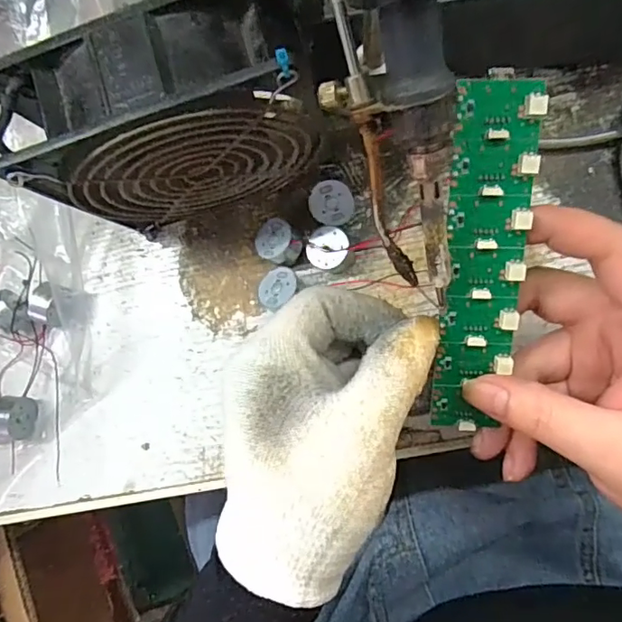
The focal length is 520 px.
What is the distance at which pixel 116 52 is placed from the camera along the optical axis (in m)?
0.183

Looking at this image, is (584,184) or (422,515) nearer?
(584,184)

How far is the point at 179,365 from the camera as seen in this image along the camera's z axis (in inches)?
11.75

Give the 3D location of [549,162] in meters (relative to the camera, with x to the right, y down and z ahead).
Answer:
(0.128, -0.080, 0.281)

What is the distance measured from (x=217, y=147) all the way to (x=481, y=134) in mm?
105

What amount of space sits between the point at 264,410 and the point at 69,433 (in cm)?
17.0

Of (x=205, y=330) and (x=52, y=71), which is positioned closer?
(x=52, y=71)

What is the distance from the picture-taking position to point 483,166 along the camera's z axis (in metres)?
0.194

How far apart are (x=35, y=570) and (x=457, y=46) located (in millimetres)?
611

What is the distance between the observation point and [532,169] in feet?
0.619

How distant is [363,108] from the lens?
0.567ft

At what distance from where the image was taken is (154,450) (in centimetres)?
29.9

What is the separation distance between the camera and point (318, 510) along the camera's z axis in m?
0.184

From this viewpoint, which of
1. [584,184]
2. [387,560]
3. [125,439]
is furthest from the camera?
[387,560]

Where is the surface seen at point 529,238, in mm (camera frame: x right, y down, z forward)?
(84, -28, 202)

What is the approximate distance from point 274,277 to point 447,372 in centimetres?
10.7

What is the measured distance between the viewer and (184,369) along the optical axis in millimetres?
298

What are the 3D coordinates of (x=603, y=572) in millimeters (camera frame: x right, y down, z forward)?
(203, 182, 362)

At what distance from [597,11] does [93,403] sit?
34.4 centimetres

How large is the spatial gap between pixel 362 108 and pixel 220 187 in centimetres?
10.7

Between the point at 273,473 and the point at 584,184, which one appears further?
the point at 584,184

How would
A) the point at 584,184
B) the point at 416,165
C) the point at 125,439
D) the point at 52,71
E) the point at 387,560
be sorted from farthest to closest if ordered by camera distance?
the point at 387,560 → the point at 125,439 → the point at 584,184 → the point at 52,71 → the point at 416,165

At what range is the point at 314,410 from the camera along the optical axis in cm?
19.1
